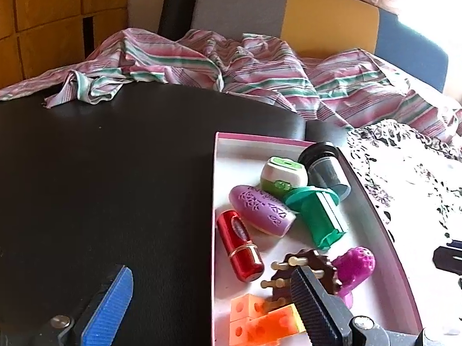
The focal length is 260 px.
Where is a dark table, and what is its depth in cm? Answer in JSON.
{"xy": [77, 173], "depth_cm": 32.7}
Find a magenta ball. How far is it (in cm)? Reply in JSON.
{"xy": [356, 265], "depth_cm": 18.6}
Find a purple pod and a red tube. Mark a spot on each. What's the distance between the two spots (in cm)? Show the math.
Purple pod: at (262, 207), depth: about 25.6 cm
Red tube: at (241, 246), depth: about 22.5 cm
Offset in the image plane: about 4.1 cm
Depth offset = 25.6 - 22.5 = 3.1 cm
Total distance = sqrt(offset in the image plane^2 + depth offset^2) = sqrt(4.1^2 + 3.1^2) = 5.1 cm
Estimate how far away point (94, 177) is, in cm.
32.3
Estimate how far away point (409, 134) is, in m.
0.505
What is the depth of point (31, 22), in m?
0.644
